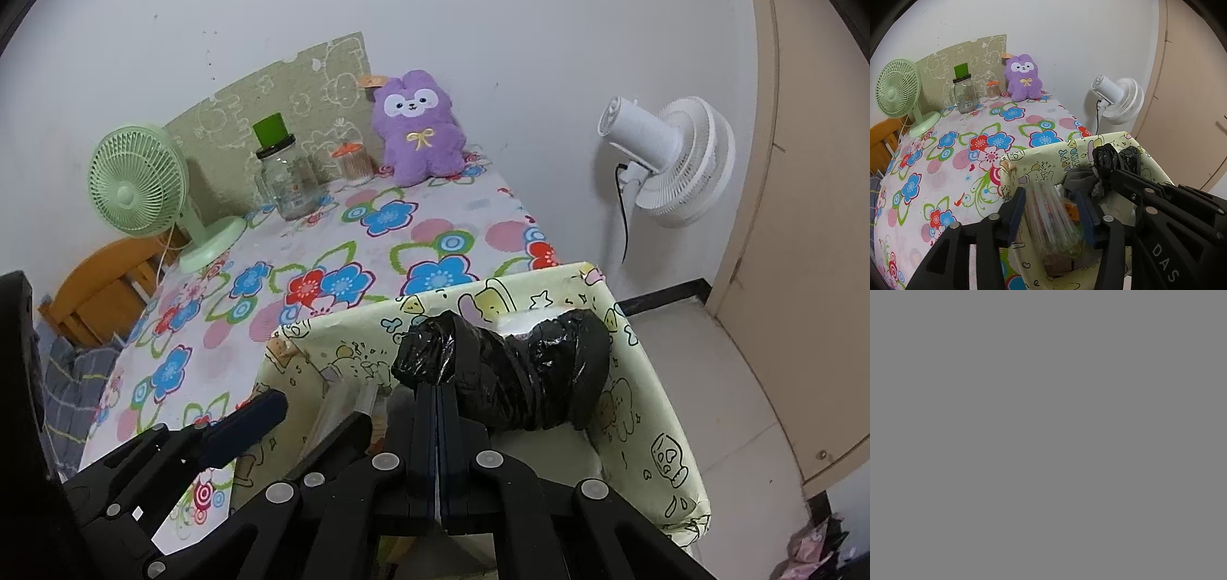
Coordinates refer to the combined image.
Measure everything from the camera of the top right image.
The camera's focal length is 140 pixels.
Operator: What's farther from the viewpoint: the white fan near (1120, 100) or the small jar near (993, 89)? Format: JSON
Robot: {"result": "white fan"}
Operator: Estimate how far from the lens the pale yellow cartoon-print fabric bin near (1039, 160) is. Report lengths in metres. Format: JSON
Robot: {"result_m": 0.165}
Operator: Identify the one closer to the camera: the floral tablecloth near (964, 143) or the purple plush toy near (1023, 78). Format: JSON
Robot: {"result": "floral tablecloth"}
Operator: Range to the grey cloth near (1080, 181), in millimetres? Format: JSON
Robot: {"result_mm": 156}
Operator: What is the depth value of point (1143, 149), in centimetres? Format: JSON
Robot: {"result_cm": 16.9}
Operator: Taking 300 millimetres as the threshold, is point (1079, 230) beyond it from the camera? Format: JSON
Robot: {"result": false}
